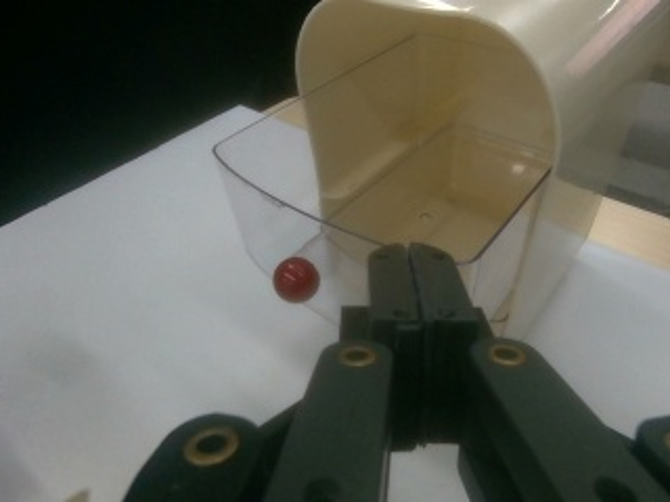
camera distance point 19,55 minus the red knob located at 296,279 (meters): 0.447
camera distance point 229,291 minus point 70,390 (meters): 0.051
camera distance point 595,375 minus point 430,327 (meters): 0.198
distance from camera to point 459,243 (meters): 0.343
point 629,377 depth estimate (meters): 0.273
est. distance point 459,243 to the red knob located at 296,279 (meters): 0.209
